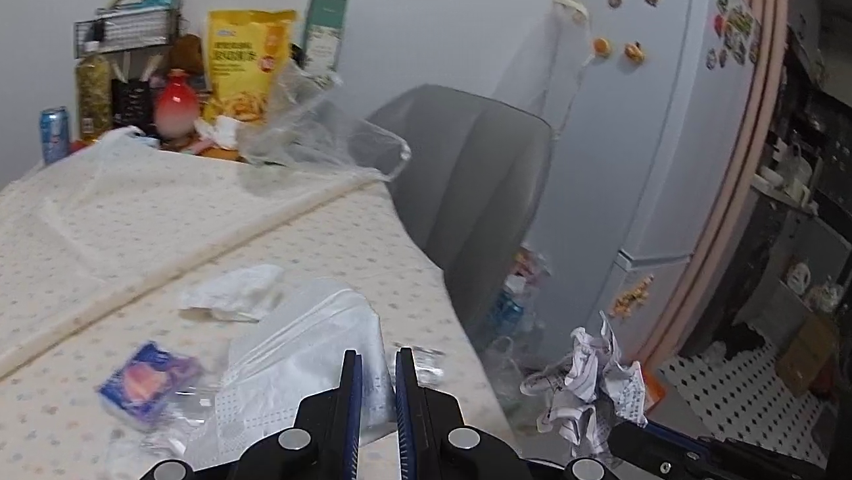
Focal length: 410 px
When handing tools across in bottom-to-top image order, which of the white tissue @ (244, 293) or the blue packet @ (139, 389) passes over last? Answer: the white tissue
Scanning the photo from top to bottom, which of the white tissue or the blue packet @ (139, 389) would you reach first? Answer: the white tissue
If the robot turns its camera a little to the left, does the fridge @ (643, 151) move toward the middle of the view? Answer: no
